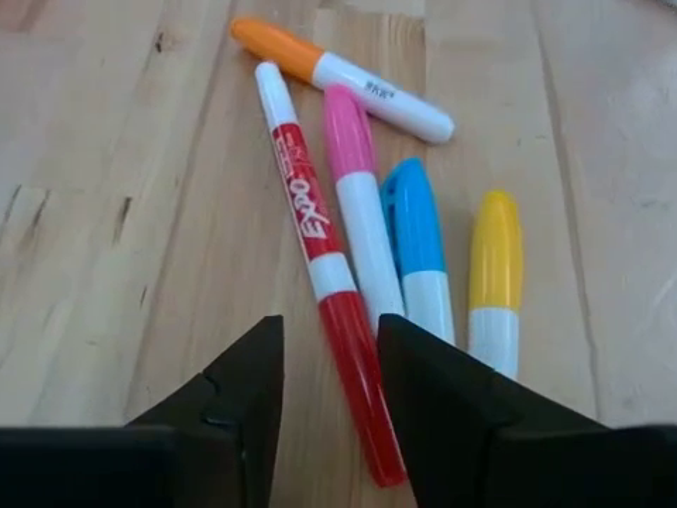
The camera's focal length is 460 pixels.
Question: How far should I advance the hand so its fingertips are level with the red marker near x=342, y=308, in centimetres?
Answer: 1.0

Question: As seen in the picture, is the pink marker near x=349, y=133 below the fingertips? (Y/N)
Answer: N

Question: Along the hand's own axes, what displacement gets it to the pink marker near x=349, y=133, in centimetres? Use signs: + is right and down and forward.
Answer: [0.7, -4.3, 5.0]

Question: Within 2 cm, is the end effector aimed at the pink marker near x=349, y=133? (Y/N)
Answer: N

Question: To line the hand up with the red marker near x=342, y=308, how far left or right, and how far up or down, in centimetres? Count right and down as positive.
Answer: [0.2, -0.3]

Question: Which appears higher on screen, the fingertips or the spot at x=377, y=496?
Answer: the fingertips

